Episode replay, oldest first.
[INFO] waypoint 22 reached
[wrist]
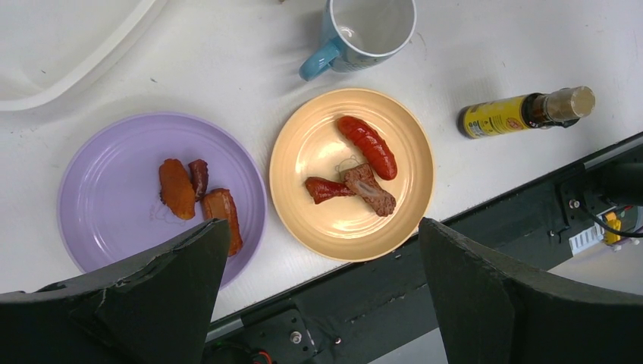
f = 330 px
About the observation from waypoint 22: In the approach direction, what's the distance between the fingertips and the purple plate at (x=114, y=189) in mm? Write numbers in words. One hundred twenty-nine millimetres.
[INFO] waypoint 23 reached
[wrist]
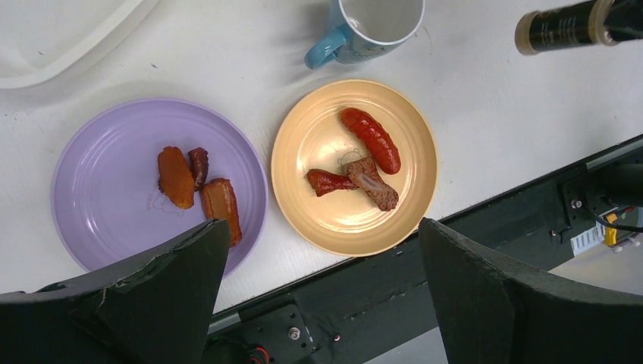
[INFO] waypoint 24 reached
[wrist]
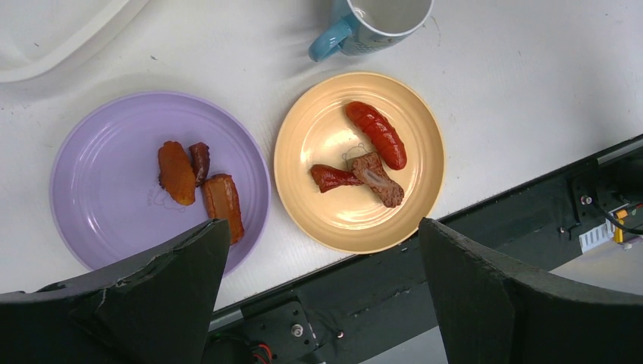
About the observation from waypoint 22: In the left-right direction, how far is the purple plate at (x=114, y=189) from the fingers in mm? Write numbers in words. Left two hundred seventeen millimetres.
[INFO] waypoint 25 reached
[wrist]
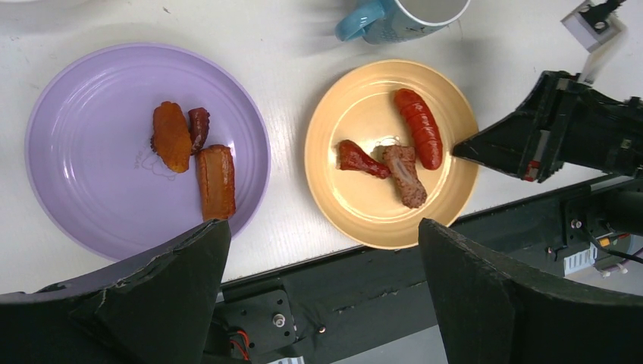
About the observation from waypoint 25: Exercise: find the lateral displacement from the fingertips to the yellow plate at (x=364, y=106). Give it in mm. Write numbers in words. Right forty-one millimetres.
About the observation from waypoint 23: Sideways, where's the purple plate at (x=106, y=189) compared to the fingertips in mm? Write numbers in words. Left two hundred twenty millimetres.
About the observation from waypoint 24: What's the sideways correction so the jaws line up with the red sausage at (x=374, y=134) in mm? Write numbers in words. Right fifty-three millimetres.
